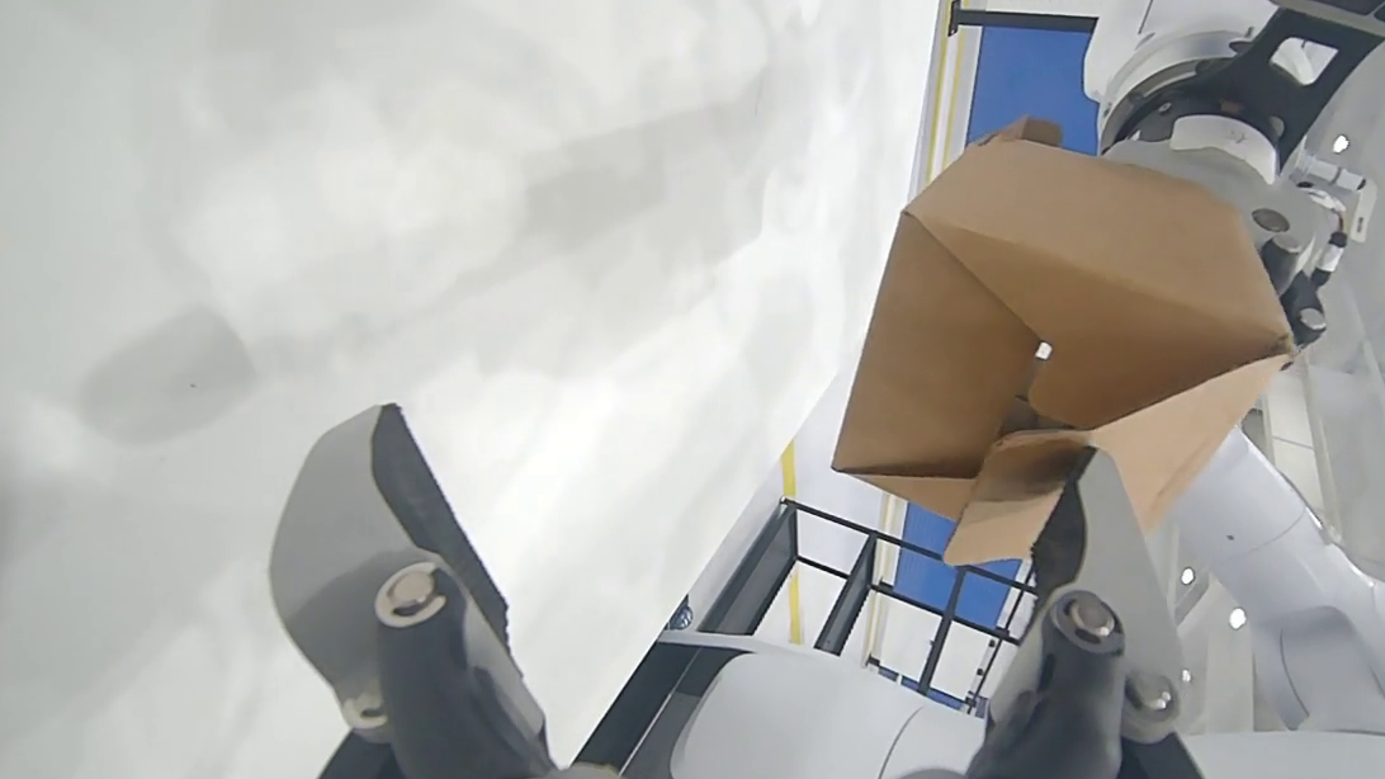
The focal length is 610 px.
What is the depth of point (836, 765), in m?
0.482
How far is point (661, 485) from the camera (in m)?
0.353
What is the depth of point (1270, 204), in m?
0.193
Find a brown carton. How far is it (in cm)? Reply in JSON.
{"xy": [1148, 294], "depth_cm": 12.0}
